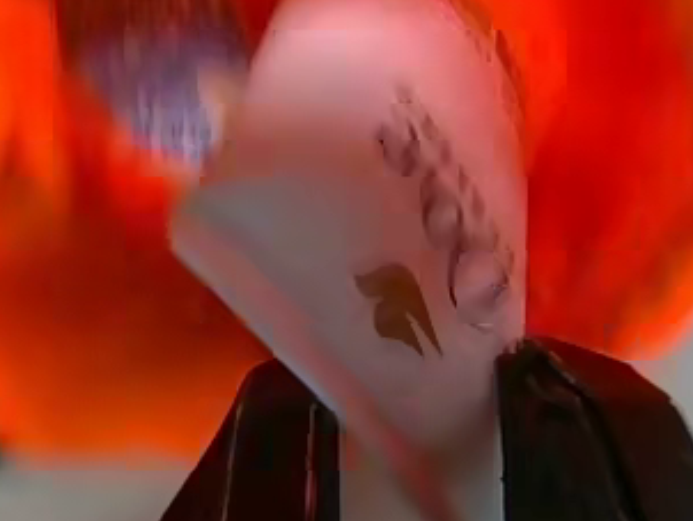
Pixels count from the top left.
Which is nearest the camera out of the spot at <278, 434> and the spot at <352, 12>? The spot at <278, 434>
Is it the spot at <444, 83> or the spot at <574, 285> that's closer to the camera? The spot at <444, 83>
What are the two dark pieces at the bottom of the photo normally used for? They look like gripper jaws, which are used to grasp and hold things.
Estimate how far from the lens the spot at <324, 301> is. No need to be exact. 8 centimetres
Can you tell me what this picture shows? A pale, pinkish-white object with a brown leaf-like mark and a row of rounded shapes on it is seen up close between dark gripper jaws, with blurry orange-red areas behind it.
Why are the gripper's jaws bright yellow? They aren't; they're black.
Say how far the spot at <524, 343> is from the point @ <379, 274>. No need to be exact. 2 centimetres
